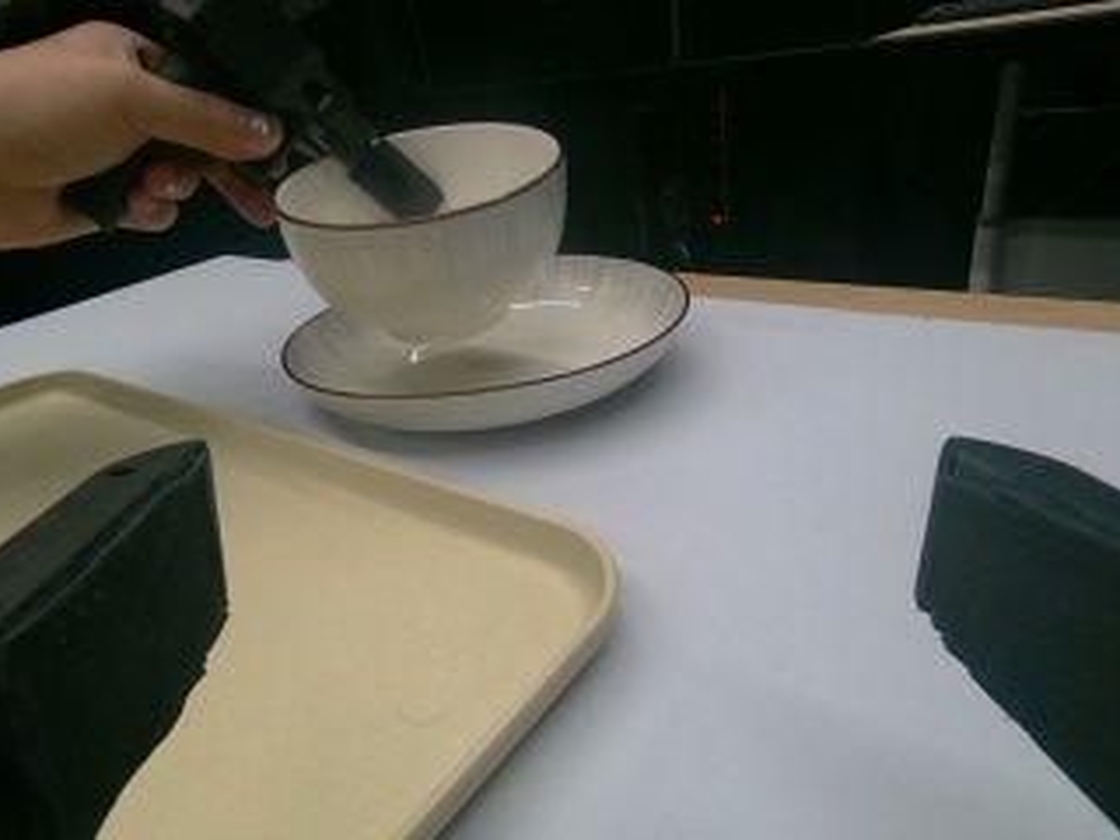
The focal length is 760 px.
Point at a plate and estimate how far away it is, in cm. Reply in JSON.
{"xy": [586, 330], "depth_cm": 37.3}
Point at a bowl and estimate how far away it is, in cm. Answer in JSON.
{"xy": [425, 274], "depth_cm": 28.2}
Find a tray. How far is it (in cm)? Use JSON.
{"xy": [425, 600], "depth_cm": 21.2}
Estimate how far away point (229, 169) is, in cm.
31.7
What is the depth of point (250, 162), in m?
0.31
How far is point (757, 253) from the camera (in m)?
1.60
